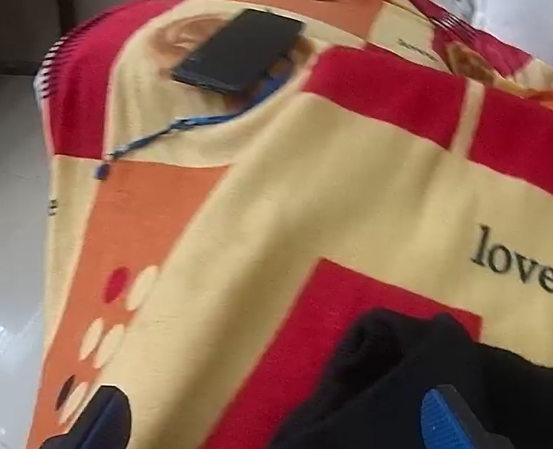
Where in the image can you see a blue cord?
(183, 125)

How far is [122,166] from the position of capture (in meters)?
0.424

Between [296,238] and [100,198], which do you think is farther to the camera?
[100,198]

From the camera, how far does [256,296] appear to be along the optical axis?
0.195 meters

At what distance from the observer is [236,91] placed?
380mm

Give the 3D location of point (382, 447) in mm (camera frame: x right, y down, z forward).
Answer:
(30, 62, 112)

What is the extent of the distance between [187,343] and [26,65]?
78.99 inches

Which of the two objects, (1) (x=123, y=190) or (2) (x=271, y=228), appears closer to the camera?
(2) (x=271, y=228)

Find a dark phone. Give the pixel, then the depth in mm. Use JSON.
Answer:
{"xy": [238, 50], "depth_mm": 416}

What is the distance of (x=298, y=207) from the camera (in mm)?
231

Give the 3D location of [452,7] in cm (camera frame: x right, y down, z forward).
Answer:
(32.3, -41.2, 72.0)

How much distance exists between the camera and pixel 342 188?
24.2 centimetres

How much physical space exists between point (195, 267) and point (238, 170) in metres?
0.068

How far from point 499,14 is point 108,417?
79.6cm

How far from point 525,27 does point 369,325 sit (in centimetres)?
70.7

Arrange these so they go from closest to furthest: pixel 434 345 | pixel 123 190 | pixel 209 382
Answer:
pixel 434 345
pixel 209 382
pixel 123 190

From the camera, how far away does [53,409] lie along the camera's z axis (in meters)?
0.308

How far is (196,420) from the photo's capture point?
15.4cm

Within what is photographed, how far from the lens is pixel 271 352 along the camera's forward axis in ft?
0.590
